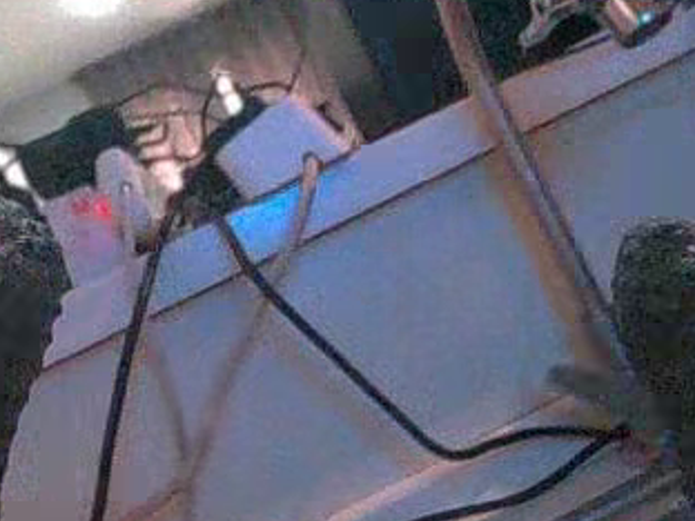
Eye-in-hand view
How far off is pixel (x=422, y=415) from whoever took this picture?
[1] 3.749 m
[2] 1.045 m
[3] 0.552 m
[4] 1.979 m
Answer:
[3]
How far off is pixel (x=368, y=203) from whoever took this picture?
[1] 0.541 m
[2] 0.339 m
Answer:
[1]
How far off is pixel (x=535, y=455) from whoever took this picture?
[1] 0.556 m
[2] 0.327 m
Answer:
[1]
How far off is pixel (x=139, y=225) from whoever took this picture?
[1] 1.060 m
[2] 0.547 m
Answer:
[2]
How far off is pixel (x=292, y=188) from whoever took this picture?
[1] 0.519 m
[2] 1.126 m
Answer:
[1]
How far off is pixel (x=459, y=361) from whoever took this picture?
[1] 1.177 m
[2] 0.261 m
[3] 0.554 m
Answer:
[3]
